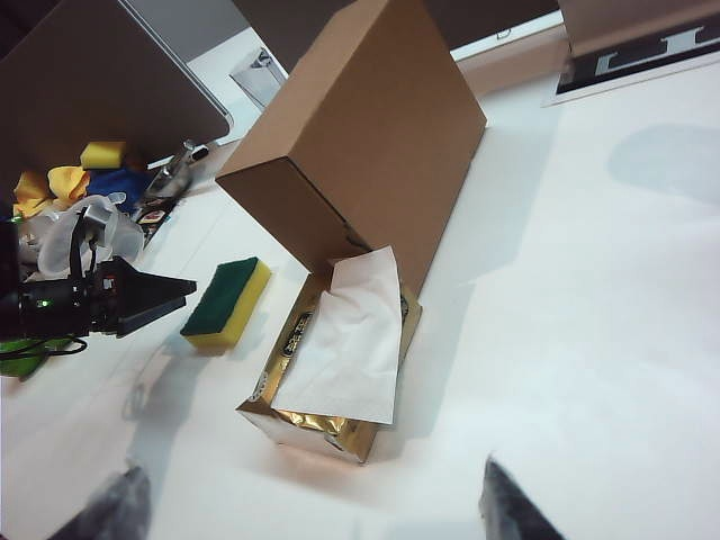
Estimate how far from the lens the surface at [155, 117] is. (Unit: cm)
98.0 centimeters or so.
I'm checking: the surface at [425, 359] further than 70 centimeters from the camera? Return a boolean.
false
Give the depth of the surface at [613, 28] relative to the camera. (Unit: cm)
Maybe 52.3 centimeters.
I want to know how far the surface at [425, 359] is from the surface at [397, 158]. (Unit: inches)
Looks like 6.5 inches.
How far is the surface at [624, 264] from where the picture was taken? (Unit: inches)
The depth is 13.8 inches.
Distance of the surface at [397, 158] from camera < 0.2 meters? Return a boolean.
false
